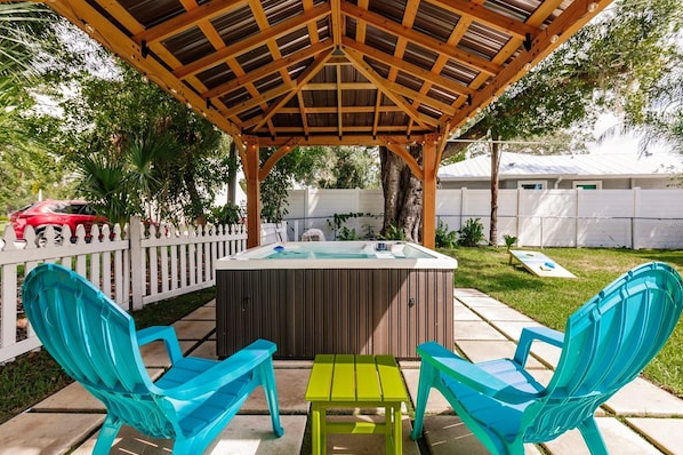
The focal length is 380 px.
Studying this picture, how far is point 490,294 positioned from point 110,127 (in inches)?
303

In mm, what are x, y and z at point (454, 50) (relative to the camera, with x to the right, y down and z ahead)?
(979, -1537, 3254)

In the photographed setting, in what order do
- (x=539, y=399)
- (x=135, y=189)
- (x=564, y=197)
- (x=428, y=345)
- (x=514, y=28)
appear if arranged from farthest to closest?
(x=564, y=197), (x=135, y=189), (x=514, y=28), (x=428, y=345), (x=539, y=399)

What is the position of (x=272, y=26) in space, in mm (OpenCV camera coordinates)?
(-591, -1712, 3184)

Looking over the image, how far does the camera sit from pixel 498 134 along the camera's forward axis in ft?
29.1

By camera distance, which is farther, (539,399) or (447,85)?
(447,85)

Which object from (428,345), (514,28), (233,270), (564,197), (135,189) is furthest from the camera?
(564,197)

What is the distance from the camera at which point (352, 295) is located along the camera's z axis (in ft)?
10.4

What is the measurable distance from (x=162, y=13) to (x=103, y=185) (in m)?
2.49

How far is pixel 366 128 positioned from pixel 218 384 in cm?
467

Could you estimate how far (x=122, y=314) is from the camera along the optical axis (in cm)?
138

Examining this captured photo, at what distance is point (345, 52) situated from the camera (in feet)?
12.4

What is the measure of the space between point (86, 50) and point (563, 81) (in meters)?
9.67

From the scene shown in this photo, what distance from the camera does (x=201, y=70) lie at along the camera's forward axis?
10.9ft

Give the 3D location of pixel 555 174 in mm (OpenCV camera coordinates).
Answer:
(7539, -1873, 13229)

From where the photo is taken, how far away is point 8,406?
233 cm

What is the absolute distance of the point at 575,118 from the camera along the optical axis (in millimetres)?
8245

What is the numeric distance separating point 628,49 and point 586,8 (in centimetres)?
696

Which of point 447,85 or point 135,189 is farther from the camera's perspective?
point 135,189

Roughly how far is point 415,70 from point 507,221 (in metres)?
8.96

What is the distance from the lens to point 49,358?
3148 mm

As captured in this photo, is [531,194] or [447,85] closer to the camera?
[447,85]

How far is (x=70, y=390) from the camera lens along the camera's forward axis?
8.44ft
